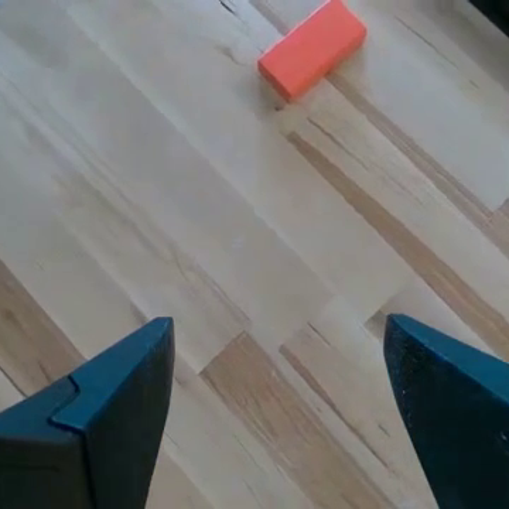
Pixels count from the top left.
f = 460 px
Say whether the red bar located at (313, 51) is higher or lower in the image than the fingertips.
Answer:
higher
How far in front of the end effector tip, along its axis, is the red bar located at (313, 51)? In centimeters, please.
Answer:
~19.8 centimeters
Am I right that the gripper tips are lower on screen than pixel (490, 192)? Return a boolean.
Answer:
true
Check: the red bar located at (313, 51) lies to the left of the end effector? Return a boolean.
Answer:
false
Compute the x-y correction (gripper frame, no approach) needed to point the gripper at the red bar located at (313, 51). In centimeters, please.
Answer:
right by 3.2 centimeters, up by 7.3 centimeters
